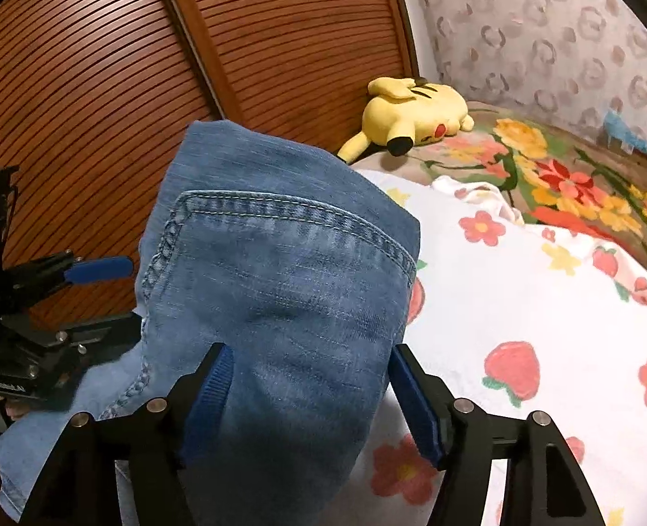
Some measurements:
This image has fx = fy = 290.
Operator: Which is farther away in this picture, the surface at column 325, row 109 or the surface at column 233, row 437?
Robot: The surface at column 325, row 109.
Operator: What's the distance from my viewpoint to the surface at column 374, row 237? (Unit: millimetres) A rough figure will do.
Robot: 120 mm.
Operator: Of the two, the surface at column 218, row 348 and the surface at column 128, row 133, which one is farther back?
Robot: The surface at column 128, row 133.
